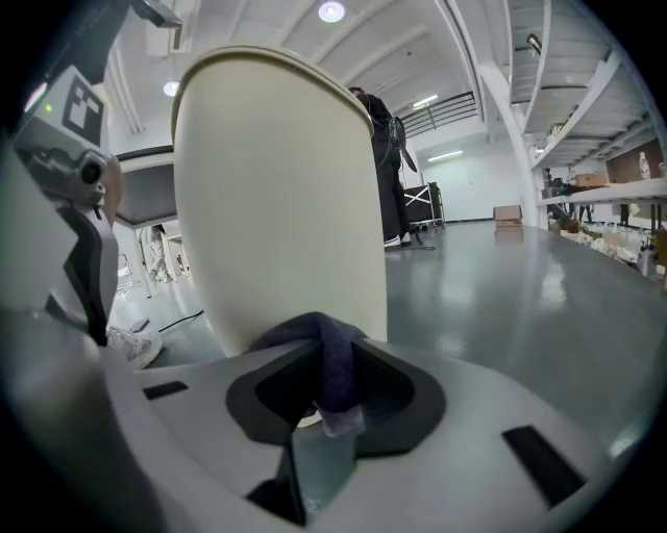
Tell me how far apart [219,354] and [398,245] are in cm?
134.8

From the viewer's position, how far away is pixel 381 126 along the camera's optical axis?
3.343 ft

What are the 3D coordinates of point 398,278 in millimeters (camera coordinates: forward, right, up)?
(607, 258, -69)

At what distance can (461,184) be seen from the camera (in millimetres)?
3741

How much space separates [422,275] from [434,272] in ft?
0.186

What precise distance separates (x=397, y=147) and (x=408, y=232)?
0.754 metres

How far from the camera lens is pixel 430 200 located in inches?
82.25

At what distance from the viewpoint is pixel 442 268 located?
613 mm

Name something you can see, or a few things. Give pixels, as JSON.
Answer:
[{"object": "bin wall", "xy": [282, 188]}, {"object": "cloth", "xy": [330, 367]}]

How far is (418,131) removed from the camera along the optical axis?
3517 mm

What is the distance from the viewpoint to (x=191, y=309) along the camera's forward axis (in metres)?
0.554

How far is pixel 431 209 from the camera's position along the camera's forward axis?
2.119 m

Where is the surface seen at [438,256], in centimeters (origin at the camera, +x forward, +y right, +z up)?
(80.8, 59.4, 2.7)

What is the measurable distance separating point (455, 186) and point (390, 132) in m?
4.522

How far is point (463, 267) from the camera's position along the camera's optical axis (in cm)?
56.3
